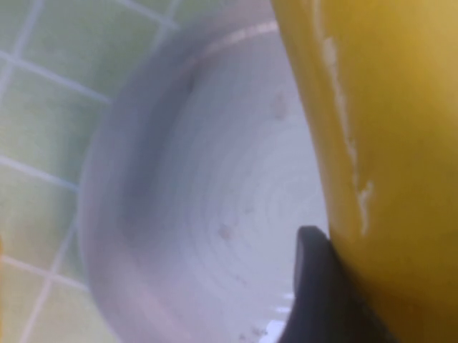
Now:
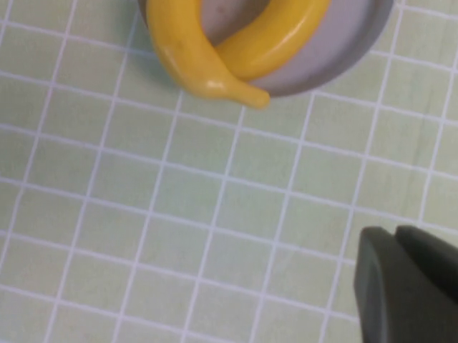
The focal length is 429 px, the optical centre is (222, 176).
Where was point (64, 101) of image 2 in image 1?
out of view
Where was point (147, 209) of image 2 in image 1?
out of view
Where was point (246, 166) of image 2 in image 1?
out of view
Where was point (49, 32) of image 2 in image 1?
out of view
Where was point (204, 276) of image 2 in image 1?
out of view
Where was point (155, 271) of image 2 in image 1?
out of view
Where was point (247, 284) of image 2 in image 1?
out of view
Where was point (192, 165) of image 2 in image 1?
out of view
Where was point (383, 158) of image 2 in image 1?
out of view
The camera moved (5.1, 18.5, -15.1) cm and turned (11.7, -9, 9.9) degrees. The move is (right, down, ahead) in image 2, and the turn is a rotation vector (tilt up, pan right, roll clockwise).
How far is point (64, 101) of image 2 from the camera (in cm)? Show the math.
In image 1: out of view, so can't triangulate
Depth by eye: about 32.1 cm
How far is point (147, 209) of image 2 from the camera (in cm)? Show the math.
In image 1: out of view, so can't triangulate
Depth by eye: about 31.7 cm
